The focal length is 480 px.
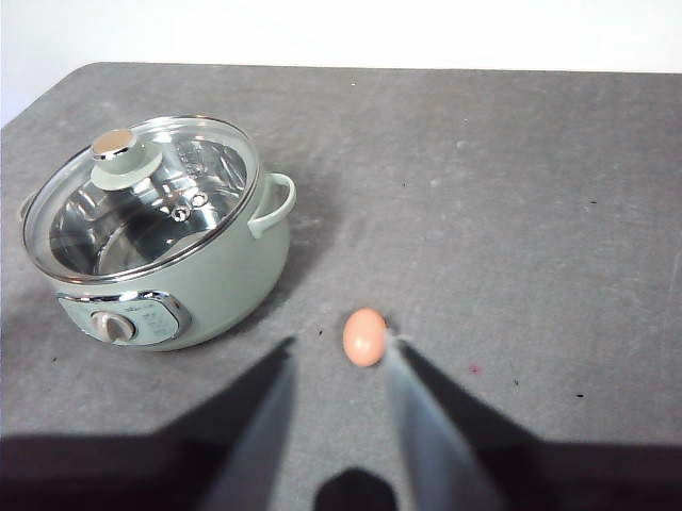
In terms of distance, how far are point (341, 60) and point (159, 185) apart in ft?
1.442

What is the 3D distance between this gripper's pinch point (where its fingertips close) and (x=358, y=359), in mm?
330

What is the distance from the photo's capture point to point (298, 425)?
0.437 metres

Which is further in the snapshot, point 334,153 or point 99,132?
point 99,132

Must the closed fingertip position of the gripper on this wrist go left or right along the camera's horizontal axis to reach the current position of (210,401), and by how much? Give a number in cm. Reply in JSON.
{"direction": "left", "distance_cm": 2.7}

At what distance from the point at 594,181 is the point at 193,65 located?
0.744 m

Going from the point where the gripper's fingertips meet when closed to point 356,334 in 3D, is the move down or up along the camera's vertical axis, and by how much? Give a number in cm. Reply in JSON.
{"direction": "down", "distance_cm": 4.6}

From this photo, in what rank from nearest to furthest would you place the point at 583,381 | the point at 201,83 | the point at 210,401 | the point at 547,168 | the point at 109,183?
the point at 210,401 → the point at 583,381 → the point at 109,183 → the point at 547,168 → the point at 201,83

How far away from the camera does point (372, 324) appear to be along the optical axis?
0.452 m

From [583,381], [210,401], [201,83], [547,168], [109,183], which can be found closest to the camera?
[210,401]

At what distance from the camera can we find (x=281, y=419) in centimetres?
10.1

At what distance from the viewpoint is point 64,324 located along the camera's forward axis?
55.7 centimetres

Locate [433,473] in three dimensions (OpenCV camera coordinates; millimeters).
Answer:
(15, 40, 89)

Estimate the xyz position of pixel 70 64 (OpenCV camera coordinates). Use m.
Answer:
(-0.600, -0.410, 1.039)

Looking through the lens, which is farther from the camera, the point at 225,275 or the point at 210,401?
the point at 225,275

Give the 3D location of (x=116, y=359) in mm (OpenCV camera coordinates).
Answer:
(-248, 112, 515)

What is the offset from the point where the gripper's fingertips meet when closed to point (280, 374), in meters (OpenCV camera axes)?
(-0.016, -0.004, -0.020)

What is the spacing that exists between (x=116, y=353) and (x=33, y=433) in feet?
0.338

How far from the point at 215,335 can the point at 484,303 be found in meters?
0.275

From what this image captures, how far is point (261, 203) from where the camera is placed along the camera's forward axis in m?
0.459

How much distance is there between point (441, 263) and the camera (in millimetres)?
530

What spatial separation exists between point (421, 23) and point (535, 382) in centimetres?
56.4

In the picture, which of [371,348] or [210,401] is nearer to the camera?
[210,401]

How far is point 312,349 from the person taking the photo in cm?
48.6

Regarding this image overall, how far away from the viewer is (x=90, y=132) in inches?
32.32

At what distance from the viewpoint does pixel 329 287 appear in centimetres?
53.3

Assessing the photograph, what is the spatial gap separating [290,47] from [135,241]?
478 mm
